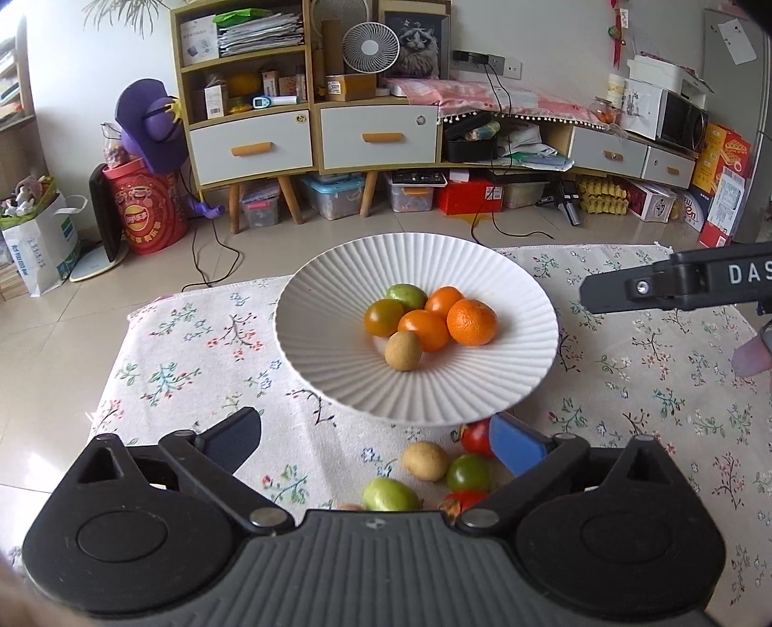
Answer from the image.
I'd like to know the width of the small brown fruit at pixel column 404, row 351. Use cm. Answer in JSON. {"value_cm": 2.5}
In this picture, how far from the camera is the mandarin at pixel column 471, row 322 in cm? Answer in JSON. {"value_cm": 23.7}
Report the depth value at the green tomato at pixel column 468, row 472. Use cm. Answer in JSON. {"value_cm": 18.2}
how far away is the small brown fruit at pixel column 404, row 351 from the camera in this shot
Use cm. Answer in JSON. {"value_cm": 23.6}
Would you say the white ribbed bowl at pixel column 511, row 385 or the green fruit at pixel column 390, row 495 is farther from the camera? Answer in JSON. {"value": "white ribbed bowl"}
To pick up the mandarin at pixel column 471, row 322, how wide is it across in cm? Answer in JSON. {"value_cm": 3.6}
